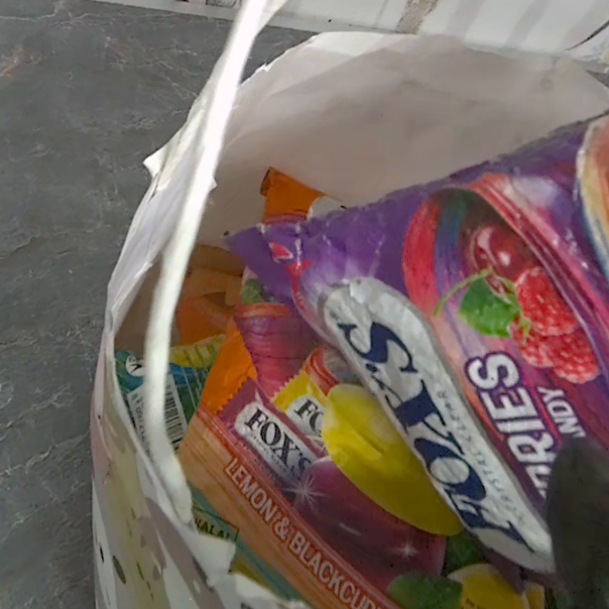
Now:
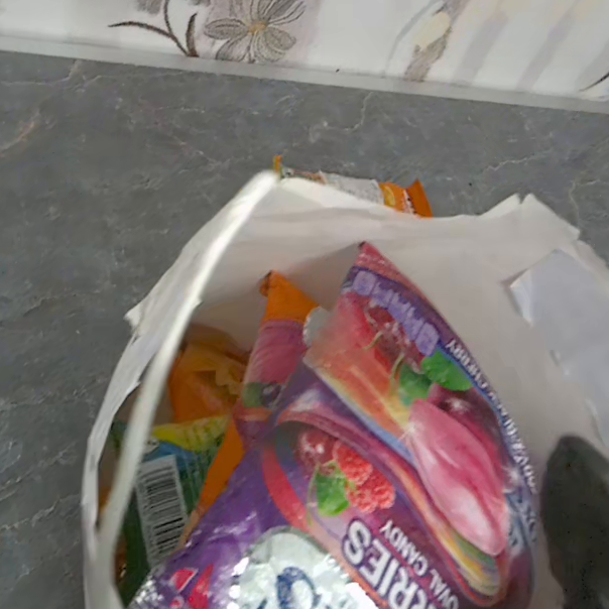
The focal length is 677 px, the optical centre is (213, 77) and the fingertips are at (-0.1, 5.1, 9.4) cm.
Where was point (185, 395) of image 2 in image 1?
[191, 317]
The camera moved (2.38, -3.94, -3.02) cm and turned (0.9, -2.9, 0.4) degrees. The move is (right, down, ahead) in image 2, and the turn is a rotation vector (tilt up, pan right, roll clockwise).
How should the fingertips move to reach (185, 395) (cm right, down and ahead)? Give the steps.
Match in image 1: (191, 317)
Lens distortion: small, but non-square pixels can throw off triangulation
Depth ≈ 32.6 cm
Right of the camera ≈ -1.4 cm
Down from the camera ≈ 14.4 cm
Offset = (right, down, depth) − fingertips = (-1.4, 14.4, 32.6) − (-0.1, 5.1, 9.4) = (-1.3, 9.3, 23.2) cm
Would the fingertips close on that exact spot? no
